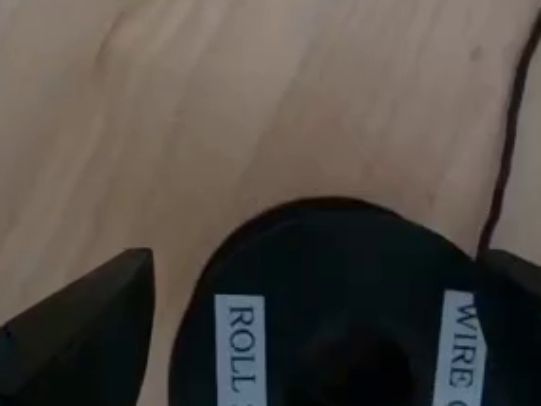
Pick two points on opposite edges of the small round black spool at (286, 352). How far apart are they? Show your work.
True size ≈ 5.2 cm
Opposite edges: (181, 326), (434, 390)
Size in pixels = sqrt((434 - 181)^2 + (390 - 326)^2) = 261 px
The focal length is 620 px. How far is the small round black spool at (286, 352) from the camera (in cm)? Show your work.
Distance from the camera = focal length * true size / size in pixels = 620 * 5.2 / 261 = 12.4 cm
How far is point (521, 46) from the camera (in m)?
0.146
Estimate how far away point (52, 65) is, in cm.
14.5
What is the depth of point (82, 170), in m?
0.146
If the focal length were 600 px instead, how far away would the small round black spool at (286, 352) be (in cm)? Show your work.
Distance from the camera = focal length * true size / size in pixels = 600 * 5.2 / 261 = 12.0 cm
